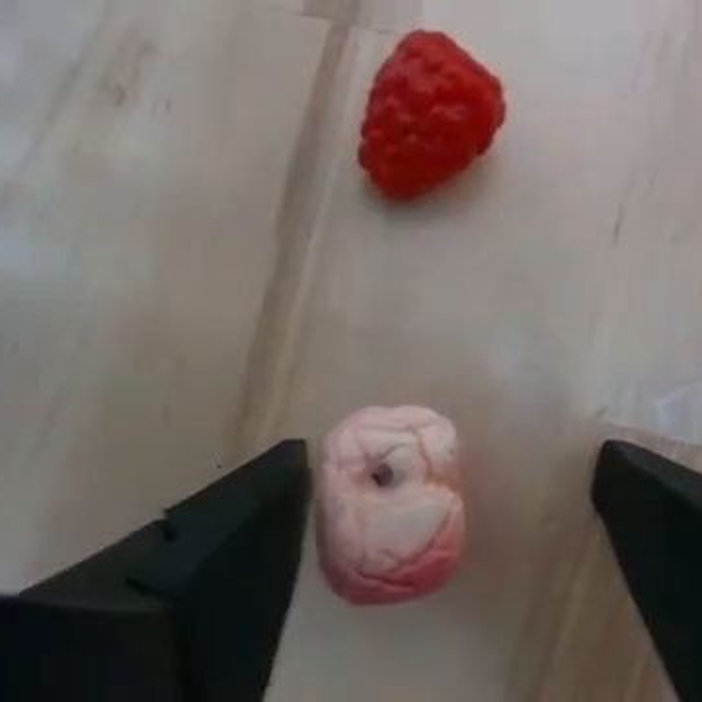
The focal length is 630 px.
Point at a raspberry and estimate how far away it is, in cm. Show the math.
Location: (429, 112)
Opposite edges: (370, 180), (474, 59)
Size in pixels = sqrt((474 - 370)^2 + (180 - 59)^2) = 160 px
True size: about 2.8 cm
Distance from the camera = focal length * true size / size in pixels = 630 * 2.8 / 160 = 11.0 cm
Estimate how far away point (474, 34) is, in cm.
12.6
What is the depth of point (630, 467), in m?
0.094
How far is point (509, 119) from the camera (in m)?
0.124
